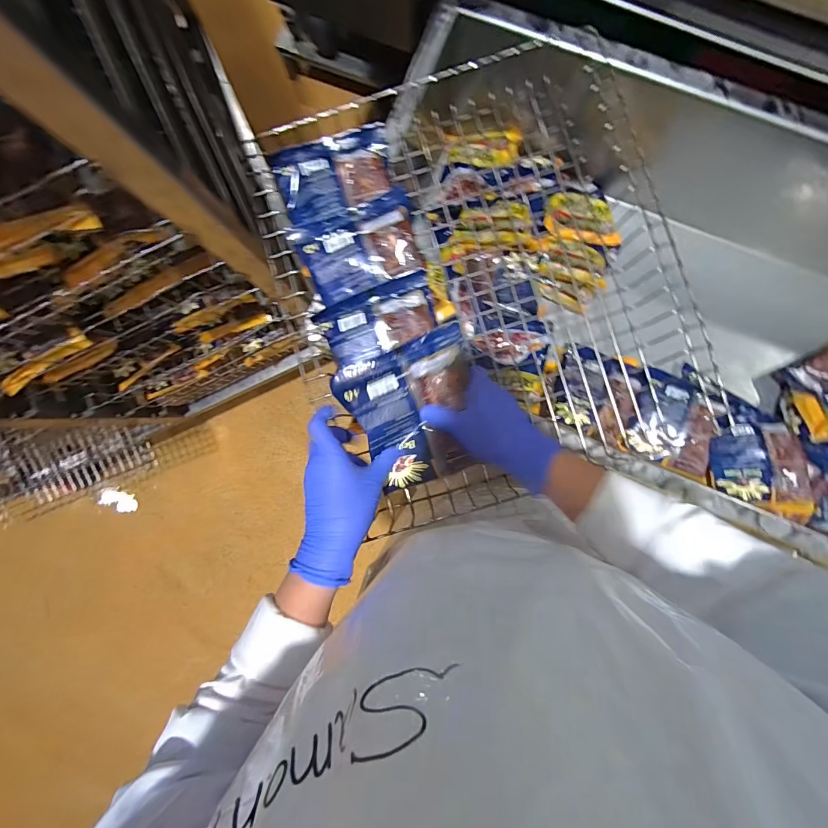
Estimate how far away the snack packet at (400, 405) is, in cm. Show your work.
Opposite edges: (332, 394), (462, 335)
True size: about 14.7 cm
Size in pixels = sqrt((462 - 332)^2 + (394 - 335)^2) = 143 px
Focal length: about 380 px
Depth = focal length * true size / size in pixels = 380 * 14.7 / 143 = 39.1 cm
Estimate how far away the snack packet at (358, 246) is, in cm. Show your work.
Opposite edges: (294, 250), (410, 203)
True size: about 15.0 cm
Size in pixels = sqrt((410 - 294)^2 + (250 - 203)^2) = 125 px
Depth = focal length * true size / size in pixels = 380 * 15.0 / 125 = 45.6 cm
